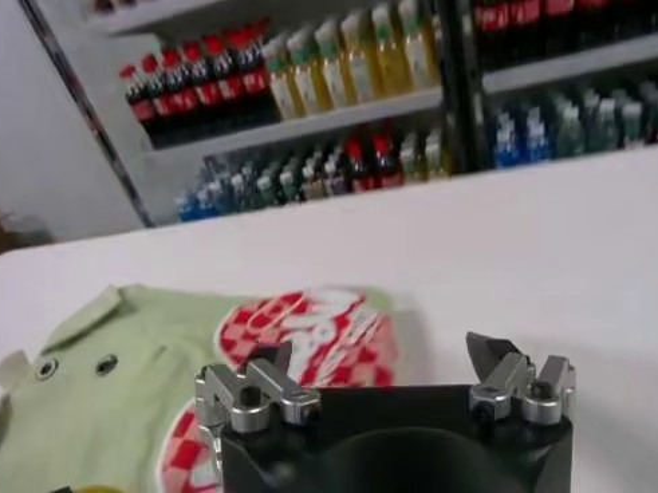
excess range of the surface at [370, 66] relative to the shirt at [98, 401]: 78.1 cm
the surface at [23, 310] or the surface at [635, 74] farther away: the surface at [635, 74]
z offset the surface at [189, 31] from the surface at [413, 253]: 112.1 cm
